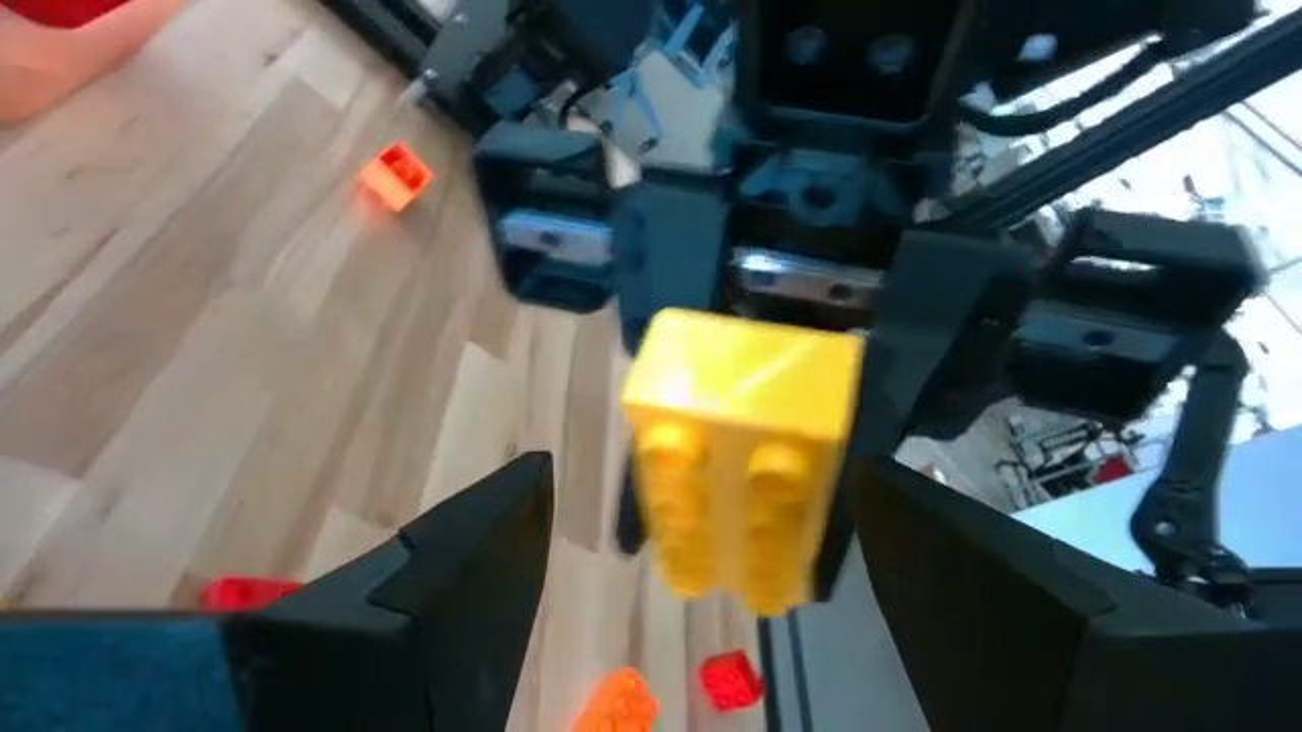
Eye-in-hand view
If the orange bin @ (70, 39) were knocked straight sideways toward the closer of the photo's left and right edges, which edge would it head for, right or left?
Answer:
left
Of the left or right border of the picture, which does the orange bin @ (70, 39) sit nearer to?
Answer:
left
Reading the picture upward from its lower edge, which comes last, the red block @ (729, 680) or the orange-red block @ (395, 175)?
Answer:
the orange-red block
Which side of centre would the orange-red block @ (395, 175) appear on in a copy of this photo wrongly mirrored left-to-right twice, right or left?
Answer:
left
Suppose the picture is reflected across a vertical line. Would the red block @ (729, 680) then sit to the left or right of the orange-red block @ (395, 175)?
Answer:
left
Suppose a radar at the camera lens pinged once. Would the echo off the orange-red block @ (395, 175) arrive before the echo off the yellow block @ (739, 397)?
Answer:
no
